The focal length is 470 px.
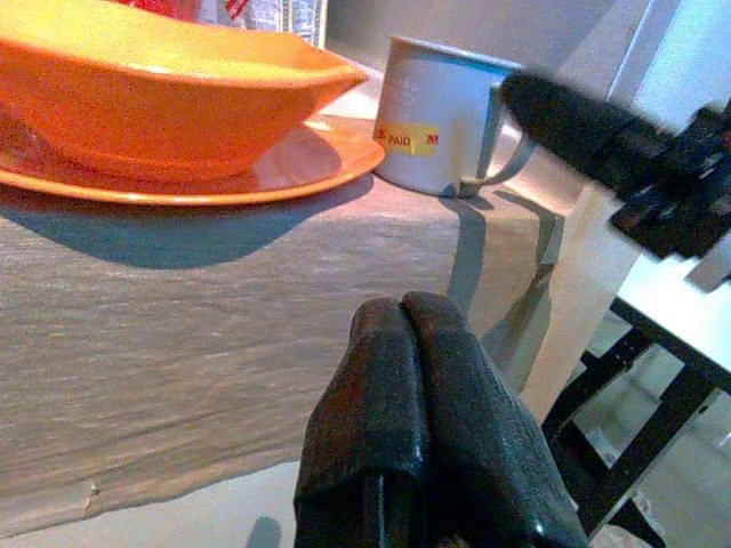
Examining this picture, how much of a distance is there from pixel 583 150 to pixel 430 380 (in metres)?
0.161

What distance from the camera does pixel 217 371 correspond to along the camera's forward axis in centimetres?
23.1

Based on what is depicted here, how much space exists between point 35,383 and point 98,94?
0.412ft

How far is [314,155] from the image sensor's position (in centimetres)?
25.3

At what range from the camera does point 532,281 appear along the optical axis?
306 mm

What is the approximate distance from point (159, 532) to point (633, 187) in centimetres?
31.7

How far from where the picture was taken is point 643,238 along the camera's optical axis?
19.3cm

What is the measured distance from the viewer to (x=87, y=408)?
209mm

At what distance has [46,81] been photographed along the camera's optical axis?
0.136 metres

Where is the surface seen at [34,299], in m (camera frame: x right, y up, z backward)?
(-0.123, -0.010, -0.171)

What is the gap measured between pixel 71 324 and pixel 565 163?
21.5 centimetres

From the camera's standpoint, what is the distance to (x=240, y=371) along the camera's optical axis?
23.8cm

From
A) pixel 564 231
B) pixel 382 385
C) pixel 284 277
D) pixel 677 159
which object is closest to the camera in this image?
pixel 382 385

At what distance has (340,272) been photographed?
0.233 metres

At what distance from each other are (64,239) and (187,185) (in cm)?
4.7

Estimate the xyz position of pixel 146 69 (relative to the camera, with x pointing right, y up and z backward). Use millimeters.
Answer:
(-63, 58, -132)

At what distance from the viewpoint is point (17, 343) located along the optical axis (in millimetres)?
178

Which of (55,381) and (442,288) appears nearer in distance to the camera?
(55,381)

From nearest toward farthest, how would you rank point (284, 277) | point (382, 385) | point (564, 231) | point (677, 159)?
point (382, 385)
point (677, 159)
point (284, 277)
point (564, 231)

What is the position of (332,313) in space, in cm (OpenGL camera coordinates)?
(-1.9, -2.1, -24.5)

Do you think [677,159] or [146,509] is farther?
[146,509]

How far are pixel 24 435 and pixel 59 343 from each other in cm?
5.4

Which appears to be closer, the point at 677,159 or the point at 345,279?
the point at 677,159
